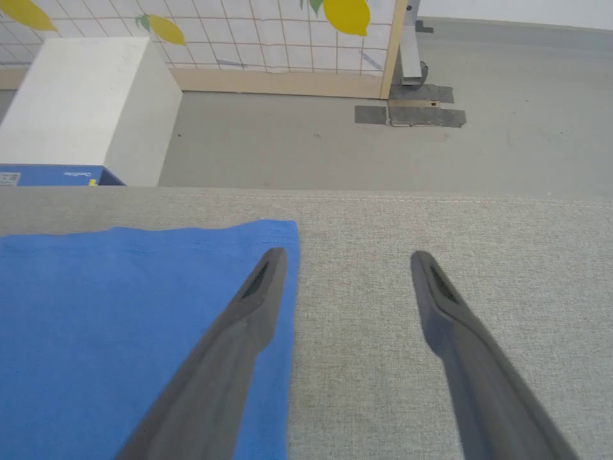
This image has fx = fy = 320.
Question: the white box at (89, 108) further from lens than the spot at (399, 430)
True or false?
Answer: true

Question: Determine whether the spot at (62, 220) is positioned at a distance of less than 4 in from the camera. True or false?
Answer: false

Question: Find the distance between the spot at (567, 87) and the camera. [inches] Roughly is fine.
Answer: 27 in

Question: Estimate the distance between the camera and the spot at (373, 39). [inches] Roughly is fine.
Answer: 22 in

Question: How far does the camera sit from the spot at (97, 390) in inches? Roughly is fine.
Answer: 8 in

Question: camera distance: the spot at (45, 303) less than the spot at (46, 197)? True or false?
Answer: true

